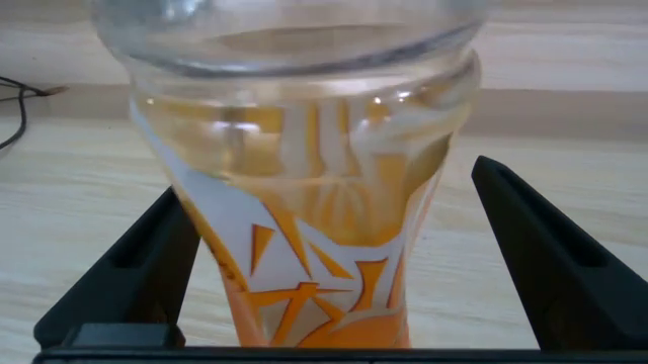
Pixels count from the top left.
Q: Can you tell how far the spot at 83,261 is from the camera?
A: About 22.9 cm
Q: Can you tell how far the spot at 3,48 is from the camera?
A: About 56.6 cm
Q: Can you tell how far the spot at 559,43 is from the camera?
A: About 37.5 cm
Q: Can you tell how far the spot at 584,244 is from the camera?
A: About 7.9 cm
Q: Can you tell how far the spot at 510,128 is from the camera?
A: About 33.9 cm
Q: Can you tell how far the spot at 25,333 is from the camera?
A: About 18.7 cm
